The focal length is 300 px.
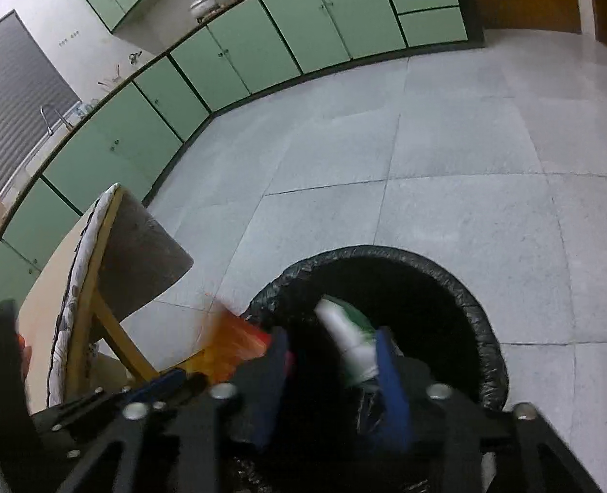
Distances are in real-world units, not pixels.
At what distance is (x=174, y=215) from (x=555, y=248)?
1.599 metres

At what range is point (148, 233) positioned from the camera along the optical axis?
0.565 m

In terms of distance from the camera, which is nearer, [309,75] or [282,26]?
[282,26]

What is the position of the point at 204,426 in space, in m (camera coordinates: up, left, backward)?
(-0.044, 0.026, -0.061)

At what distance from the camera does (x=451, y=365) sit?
0.311 metres

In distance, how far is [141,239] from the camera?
56.6cm

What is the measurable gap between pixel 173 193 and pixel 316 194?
1107 mm

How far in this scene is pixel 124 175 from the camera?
1.674m

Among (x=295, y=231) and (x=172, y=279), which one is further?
(x=295, y=231)

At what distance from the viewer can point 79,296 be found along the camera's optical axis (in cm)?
27.1

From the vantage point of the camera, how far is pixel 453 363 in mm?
302

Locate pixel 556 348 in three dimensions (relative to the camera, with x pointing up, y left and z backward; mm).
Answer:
(-187, -474, -381)

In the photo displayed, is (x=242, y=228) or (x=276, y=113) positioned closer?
(x=242, y=228)

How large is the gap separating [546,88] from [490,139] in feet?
1.687

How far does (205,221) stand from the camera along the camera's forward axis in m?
1.243

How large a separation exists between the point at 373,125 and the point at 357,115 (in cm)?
14.0

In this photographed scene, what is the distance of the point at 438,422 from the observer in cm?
6.0

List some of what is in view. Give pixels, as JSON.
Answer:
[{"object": "orange wrapper", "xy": [235, 344]}]
